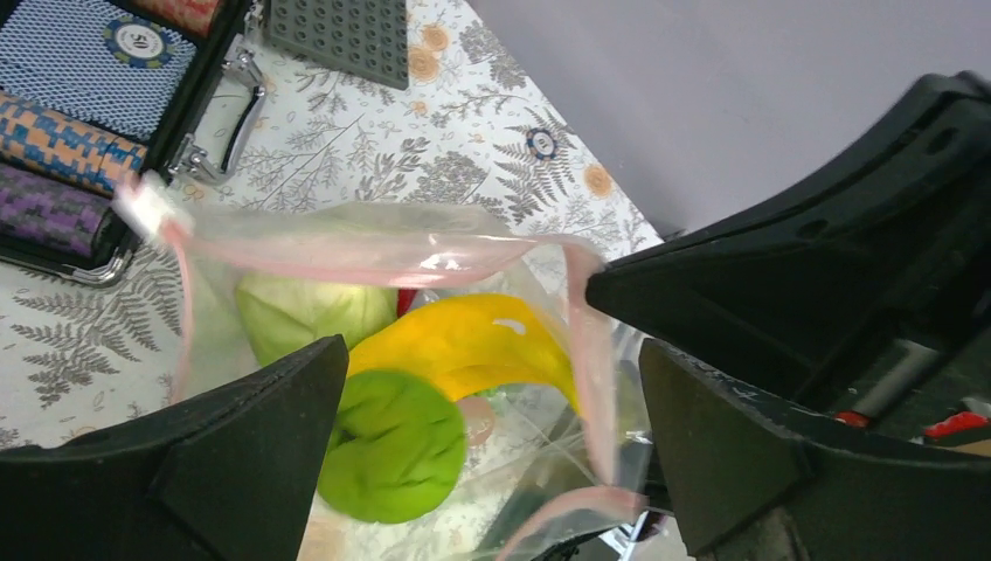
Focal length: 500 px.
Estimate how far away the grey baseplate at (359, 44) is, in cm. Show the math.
True span ≈ 12.4 cm
Opposite edges: (275, 44), (407, 44)
Span in pixels = 407 − 275 = 132 px
Distance from the camera = focal length × true span / span in pixels = 500 × 12.4 / 132 = 47.0 cm
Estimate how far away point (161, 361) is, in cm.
33.8
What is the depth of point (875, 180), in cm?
13.2
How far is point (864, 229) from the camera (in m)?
0.130
